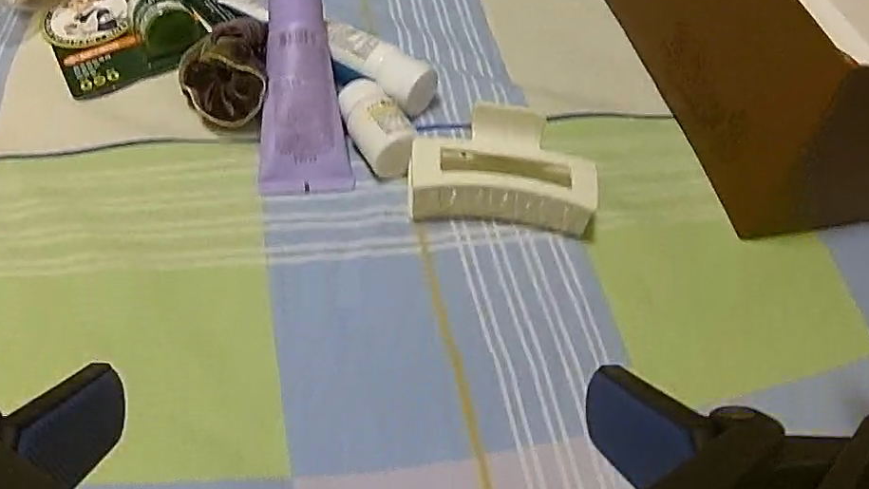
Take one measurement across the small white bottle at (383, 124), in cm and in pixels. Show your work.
True span ≈ 2.6 cm
Edges: (354, 143), (402, 112)
Span in pixels = √((402 − 354)² + (143 − 112)²) = 57 px
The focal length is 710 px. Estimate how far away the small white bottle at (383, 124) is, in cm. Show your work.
Distance from the camera = focal length × true span ÷ span in pixels = 710 × 2.6 ÷ 57 = 32.4 cm
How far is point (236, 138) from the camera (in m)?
0.341
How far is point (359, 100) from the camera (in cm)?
33.3
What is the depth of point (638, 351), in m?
0.275
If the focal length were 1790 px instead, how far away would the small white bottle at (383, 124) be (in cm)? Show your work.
Distance from the camera = focal length × true span ÷ span in pixels = 1790 × 2.6 ÷ 57 = 81.6 cm
